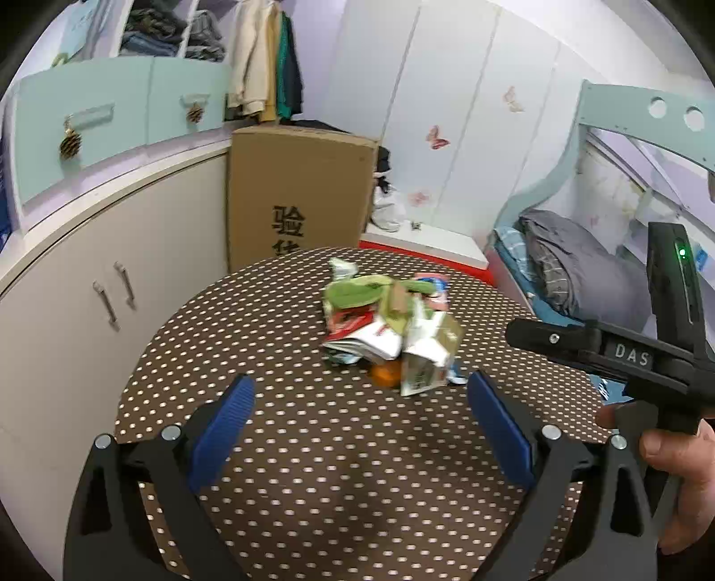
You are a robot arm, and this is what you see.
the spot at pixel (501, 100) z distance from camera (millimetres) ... 1031
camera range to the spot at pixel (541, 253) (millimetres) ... 1104
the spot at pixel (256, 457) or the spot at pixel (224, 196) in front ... spot at pixel (256, 457)
